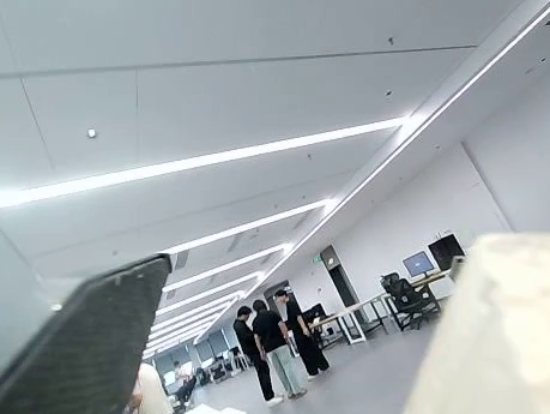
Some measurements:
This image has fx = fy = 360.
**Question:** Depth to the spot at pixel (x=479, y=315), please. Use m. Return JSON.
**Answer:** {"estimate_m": 0.079}

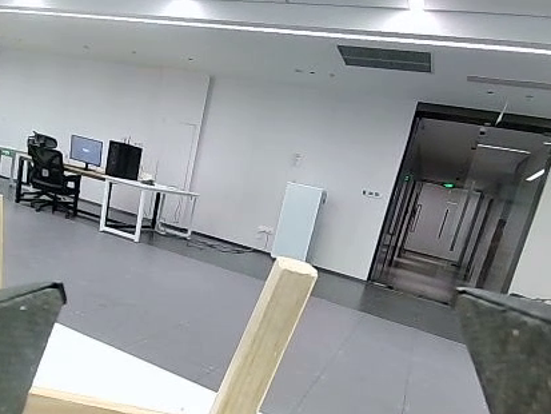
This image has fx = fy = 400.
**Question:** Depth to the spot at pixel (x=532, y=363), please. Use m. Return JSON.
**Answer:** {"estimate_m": 0.066}

